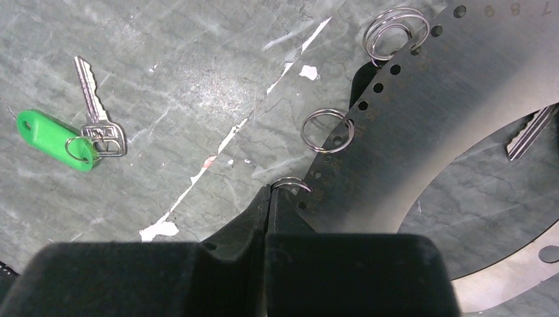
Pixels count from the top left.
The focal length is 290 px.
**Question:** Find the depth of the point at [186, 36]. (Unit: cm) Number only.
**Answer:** 12.9

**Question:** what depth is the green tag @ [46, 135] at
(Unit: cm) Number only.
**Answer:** 15.7

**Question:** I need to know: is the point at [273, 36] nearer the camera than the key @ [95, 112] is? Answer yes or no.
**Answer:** Yes

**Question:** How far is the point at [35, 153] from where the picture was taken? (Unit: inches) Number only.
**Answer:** 6.6

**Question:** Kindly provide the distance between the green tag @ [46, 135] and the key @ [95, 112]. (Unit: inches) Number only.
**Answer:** 1.4

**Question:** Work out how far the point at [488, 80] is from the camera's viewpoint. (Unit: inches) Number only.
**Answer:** 4.5

